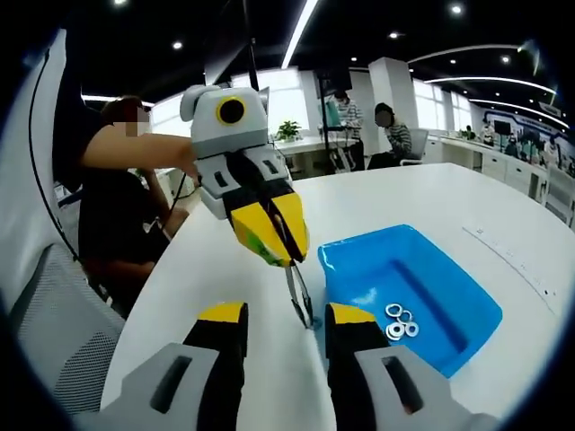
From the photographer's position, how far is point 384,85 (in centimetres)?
282.6

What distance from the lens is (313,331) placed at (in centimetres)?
15.7

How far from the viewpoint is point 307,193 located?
19.91 inches

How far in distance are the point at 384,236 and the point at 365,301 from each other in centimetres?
7.7

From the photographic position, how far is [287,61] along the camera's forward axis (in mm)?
2877

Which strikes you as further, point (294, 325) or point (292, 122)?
point (292, 122)

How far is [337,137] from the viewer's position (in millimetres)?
1966

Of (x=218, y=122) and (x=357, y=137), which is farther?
(x=357, y=137)

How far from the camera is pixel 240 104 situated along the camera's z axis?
0.144m

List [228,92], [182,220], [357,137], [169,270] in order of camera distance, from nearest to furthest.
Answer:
[228,92] < [169,270] < [182,220] < [357,137]

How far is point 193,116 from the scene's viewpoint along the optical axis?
154mm

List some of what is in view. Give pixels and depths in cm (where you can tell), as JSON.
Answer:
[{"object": "tweezers", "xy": [298, 291]}, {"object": "washers", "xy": [400, 326], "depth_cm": 13.2}, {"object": "container", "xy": [449, 297]}]

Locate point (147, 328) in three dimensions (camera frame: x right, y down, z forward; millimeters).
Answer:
(-180, 139, 160)

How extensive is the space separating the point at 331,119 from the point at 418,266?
170.7 cm

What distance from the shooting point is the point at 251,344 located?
15.1 cm

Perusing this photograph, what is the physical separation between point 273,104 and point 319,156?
6.875 ft

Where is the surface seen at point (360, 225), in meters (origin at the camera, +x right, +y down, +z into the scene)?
(0.127, 0.012, 0.317)

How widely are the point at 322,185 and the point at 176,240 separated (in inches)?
16.48
